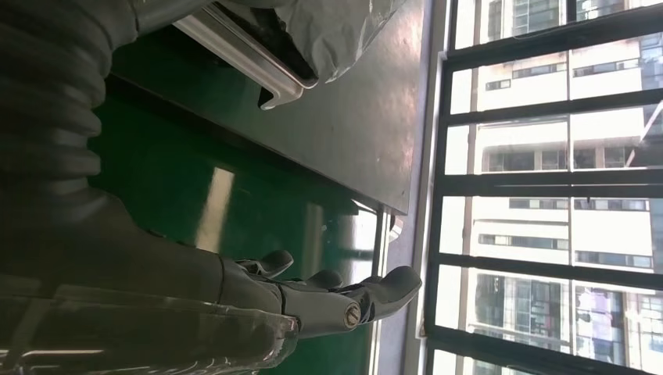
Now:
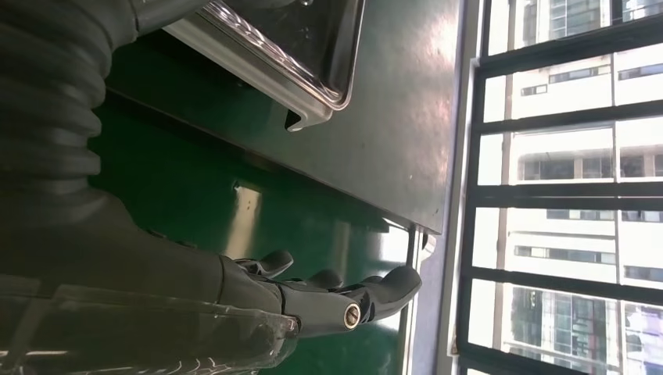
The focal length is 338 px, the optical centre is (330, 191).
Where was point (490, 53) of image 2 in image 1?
[457, 47]
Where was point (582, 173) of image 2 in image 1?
[542, 164]
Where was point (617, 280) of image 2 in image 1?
[569, 263]
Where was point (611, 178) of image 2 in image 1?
[566, 169]
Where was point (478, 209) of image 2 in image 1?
[445, 198]
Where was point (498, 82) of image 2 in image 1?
[464, 76]
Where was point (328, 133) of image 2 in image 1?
[300, 113]
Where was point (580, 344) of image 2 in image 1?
[537, 324]
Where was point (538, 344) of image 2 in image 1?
[500, 326]
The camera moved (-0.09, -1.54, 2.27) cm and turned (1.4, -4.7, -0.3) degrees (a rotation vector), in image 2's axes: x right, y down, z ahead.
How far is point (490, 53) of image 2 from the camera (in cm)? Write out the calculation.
Same point in image 1: (457, 47)
Lens distortion: small
With the camera's turn undone = (457, 47) rotated by (-1.4, 4.7, 0.3) degrees = (489, 53)
Disparity in x = 489 - 490 = -1 px, too small to triangulate
Depth ~ 288.0 cm
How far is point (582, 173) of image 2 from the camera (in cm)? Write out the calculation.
Same point in image 1: (542, 164)
Lens distortion: small
With the camera's turn undone = (542, 164) rotated by (-1.4, 4.7, 0.3) degrees = (583, 172)
Disparity in x = 583 - 582 = 1 px, too small to triangulate
Depth ~ 233.3 cm
